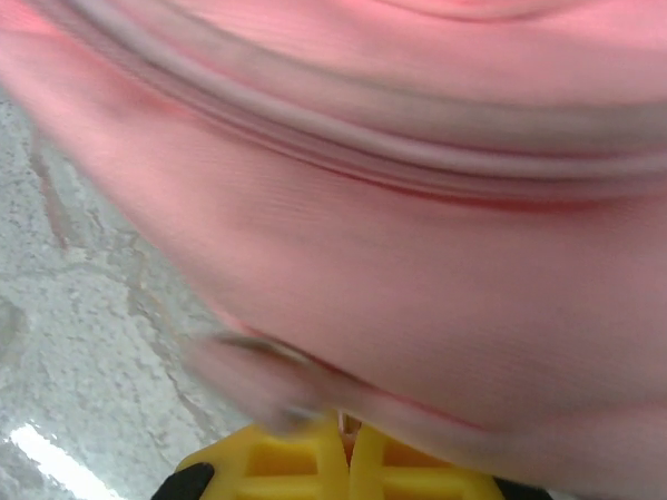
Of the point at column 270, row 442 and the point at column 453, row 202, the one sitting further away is the point at column 453, row 202.
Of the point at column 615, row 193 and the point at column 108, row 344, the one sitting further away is the point at column 108, row 344.
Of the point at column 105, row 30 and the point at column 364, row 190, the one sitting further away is the point at column 105, row 30.
